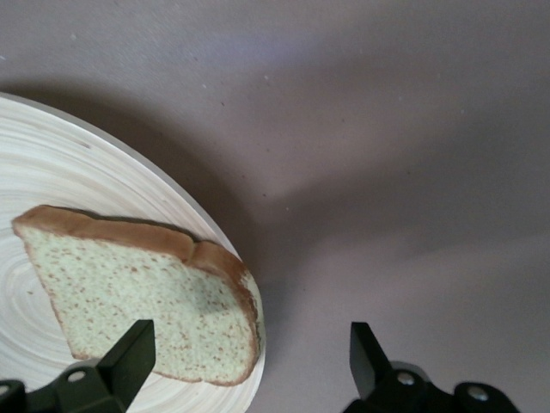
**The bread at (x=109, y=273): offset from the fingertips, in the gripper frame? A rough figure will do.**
left by 0.08 m, up by 0.02 m, forward by 0.02 m

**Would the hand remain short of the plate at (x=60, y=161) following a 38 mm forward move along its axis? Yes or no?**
no

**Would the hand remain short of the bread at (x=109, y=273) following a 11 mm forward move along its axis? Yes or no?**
yes

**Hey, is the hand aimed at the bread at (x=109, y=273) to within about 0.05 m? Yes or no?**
no

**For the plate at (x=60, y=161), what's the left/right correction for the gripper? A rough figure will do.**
left by 0.10 m

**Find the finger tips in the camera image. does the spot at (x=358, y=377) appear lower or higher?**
lower

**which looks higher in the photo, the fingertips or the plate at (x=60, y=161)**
the plate at (x=60, y=161)

